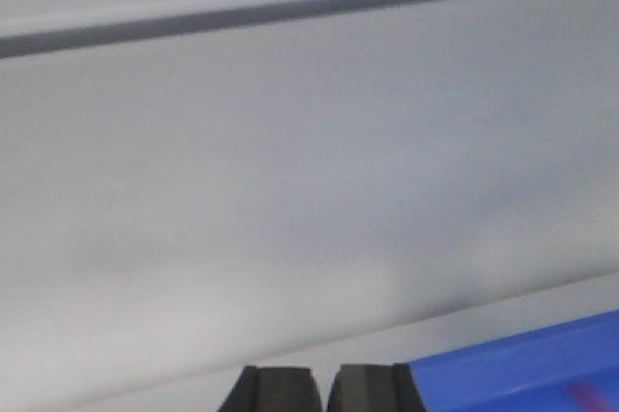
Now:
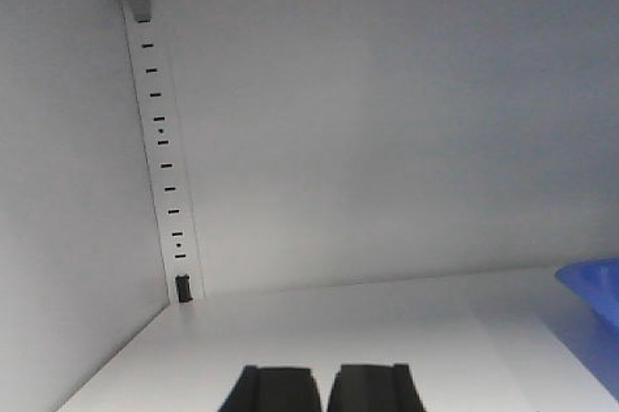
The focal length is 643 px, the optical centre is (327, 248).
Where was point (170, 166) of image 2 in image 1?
out of view
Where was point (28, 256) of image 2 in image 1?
out of view
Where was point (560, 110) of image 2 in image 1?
[338, 184]
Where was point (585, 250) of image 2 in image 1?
[375, 312]
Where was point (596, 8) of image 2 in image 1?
[360, 84]
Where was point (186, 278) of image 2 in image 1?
out of view
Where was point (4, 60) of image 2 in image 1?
out of view
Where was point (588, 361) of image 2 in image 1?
out of view
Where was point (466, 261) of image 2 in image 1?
[264, 340]
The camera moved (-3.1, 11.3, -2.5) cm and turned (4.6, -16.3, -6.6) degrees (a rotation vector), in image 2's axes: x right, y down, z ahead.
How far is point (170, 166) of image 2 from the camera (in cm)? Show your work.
Match in image 1: out of view, so can't triangulate
Depth by eye ≈ 55.0 cm
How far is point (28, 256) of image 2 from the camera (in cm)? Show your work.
Match in image 1: out of view, so can't triangulate
Depth by eye ≈ 33.7 cm
